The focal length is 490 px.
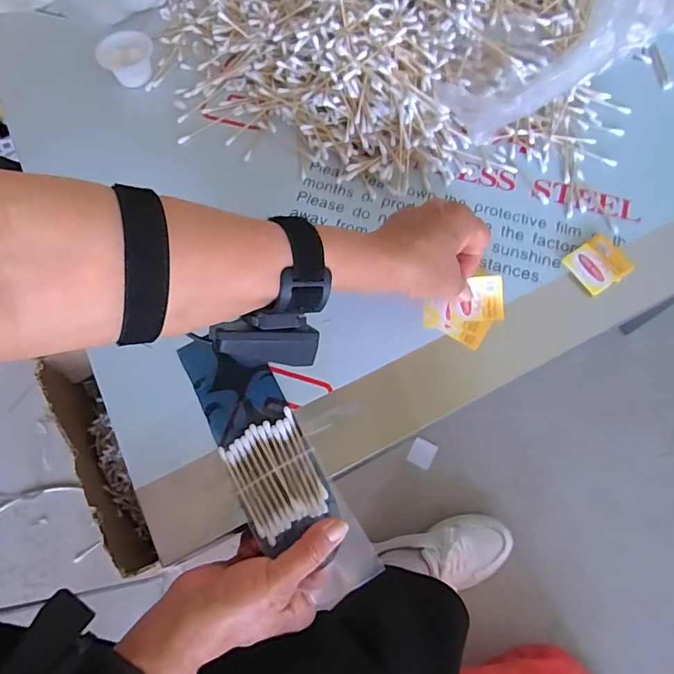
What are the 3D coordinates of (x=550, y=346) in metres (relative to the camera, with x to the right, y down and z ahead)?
(0.172, 0.008, 0.392)

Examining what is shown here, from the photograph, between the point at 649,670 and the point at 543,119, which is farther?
the point at 649,670

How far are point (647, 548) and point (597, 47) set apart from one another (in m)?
0.76

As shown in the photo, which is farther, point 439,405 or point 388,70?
point 388,70

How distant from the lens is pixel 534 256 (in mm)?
422

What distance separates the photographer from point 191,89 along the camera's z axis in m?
0.48

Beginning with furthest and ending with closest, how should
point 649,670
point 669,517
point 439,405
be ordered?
point 669,517
point 649,670
point 439,405

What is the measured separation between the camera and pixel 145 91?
492mm

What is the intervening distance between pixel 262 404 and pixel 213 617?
0.15 metres

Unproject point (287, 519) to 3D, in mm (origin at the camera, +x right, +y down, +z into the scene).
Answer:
(-35, 127, 339)

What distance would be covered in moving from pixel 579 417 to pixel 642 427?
4.28 inches

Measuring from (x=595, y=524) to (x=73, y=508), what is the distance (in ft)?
2.78

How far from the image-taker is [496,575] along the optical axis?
75.8cm

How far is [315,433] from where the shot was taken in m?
0.37

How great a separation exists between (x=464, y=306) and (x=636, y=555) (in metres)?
0.65

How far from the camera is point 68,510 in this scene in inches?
30.46

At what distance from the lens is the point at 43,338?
0.732ft

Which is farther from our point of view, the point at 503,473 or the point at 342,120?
the point at 503,473

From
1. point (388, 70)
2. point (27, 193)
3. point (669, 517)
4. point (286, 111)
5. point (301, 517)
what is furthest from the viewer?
point (669, 517)

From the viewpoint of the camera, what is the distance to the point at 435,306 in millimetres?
398

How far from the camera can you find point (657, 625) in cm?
73.8

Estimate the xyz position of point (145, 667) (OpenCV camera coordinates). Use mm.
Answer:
(-105, 181, 267)

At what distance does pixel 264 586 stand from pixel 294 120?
1.301 ft
